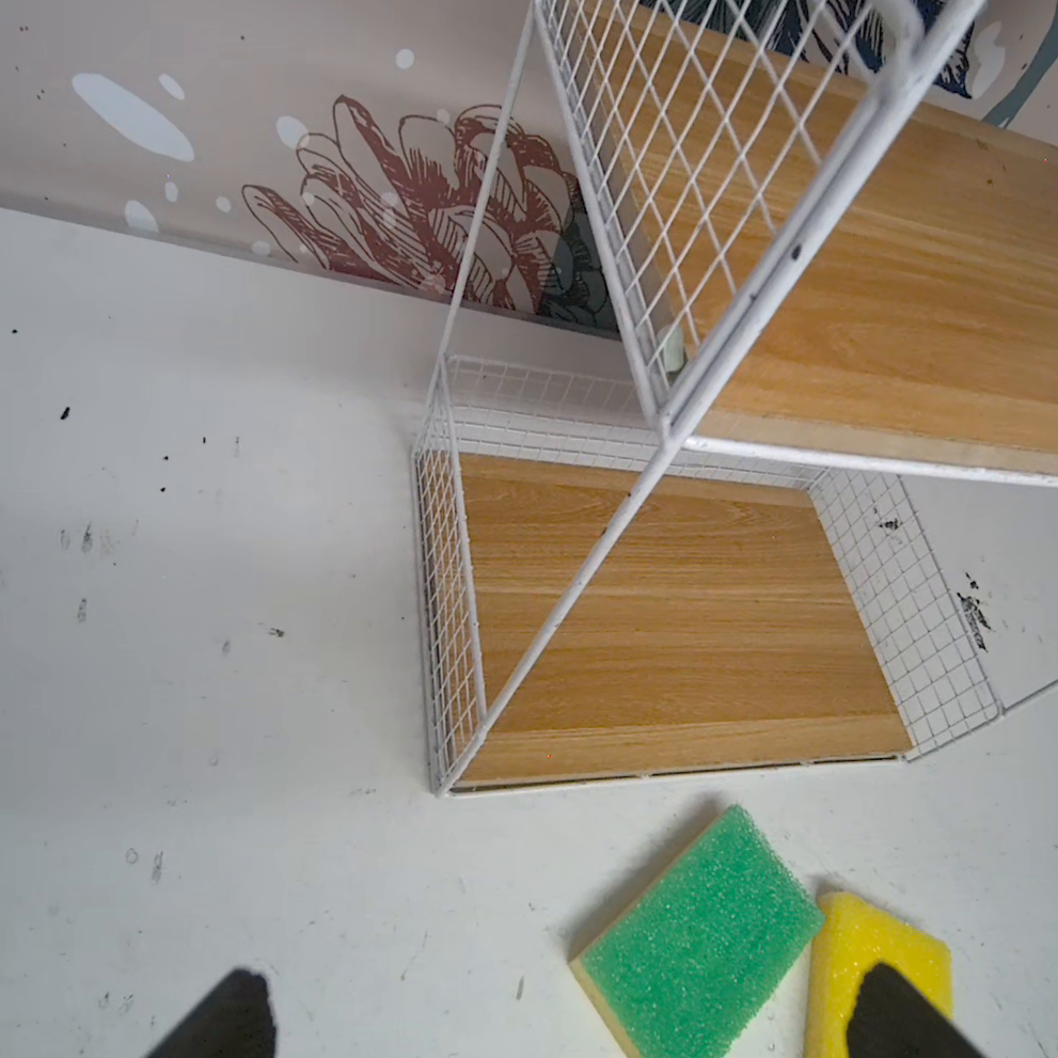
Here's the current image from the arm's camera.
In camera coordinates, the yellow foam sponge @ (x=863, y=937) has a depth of 36.4 centimeters.
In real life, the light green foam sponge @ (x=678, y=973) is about 11.6 centimeters long.
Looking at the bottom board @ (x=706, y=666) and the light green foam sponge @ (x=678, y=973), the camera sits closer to the light green foam sponge.
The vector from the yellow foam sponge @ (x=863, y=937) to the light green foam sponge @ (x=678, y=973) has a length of 10.7 centimeters.
